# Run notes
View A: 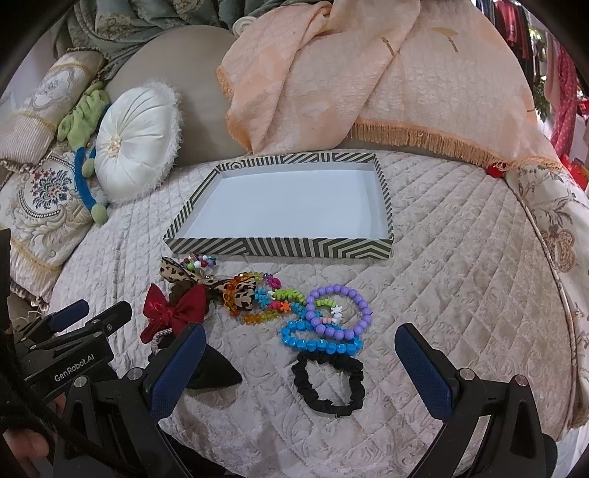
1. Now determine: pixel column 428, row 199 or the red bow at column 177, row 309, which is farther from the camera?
pixel column 428, row 199
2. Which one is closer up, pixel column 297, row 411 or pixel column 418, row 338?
pixel column 418, row 338
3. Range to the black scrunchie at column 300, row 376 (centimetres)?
18.2 cm
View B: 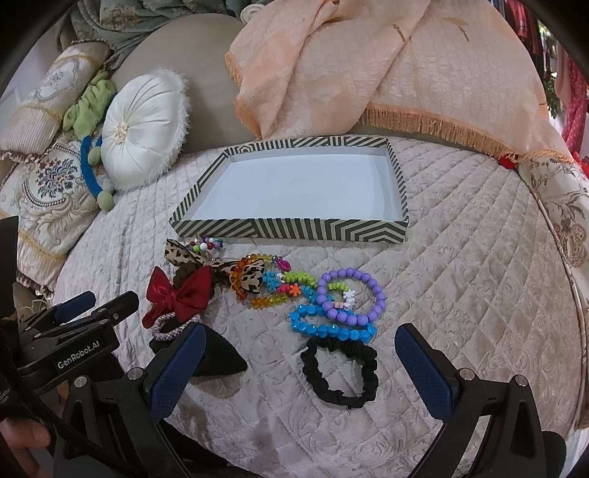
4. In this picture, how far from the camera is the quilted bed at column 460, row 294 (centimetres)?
19.1 cm
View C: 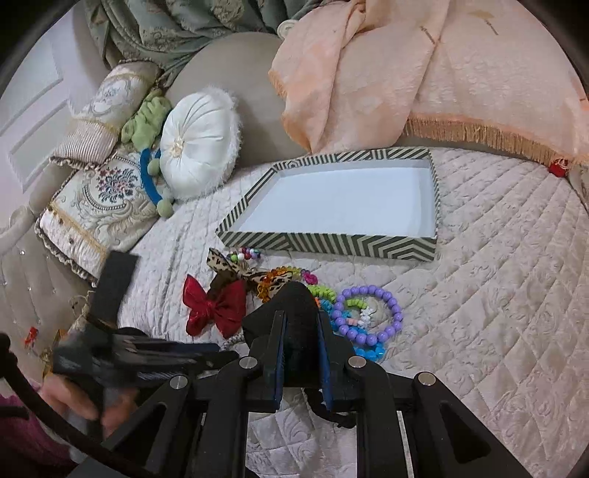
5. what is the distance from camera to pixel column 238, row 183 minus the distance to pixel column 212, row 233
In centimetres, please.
14.4 cm
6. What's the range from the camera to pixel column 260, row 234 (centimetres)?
30.4 cm
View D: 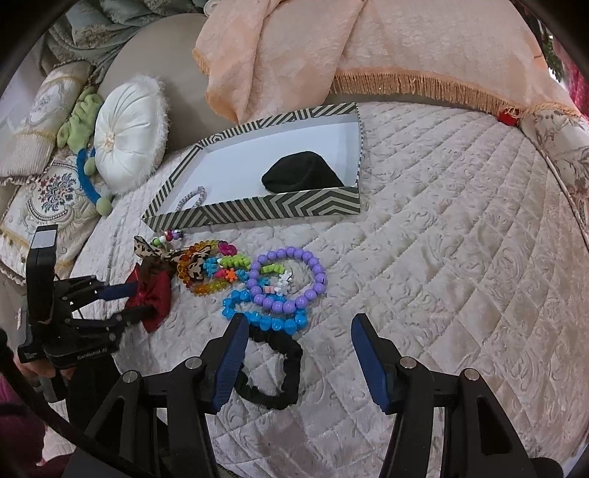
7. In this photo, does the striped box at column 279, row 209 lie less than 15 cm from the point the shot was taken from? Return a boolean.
false
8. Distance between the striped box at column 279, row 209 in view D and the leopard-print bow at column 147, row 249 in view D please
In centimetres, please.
18.3 cm
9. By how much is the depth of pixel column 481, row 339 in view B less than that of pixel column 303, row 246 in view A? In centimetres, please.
10.9 cm
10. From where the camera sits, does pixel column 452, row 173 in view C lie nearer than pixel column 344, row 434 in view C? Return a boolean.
false
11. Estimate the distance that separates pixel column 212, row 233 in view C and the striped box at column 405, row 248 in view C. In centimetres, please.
37.3 cm
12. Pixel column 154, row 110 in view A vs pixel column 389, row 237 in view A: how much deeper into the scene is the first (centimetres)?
16.3 cm
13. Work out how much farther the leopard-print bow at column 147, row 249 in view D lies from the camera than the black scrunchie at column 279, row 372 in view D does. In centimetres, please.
10.1 cm
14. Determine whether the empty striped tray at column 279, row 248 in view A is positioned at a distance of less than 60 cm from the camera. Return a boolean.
true
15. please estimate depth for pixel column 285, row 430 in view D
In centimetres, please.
12.9 cm
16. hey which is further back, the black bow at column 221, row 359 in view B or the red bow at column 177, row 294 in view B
the red bow
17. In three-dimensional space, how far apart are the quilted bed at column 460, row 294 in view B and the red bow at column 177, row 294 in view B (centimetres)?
30.3 cm
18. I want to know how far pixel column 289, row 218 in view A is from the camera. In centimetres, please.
33.6 cm
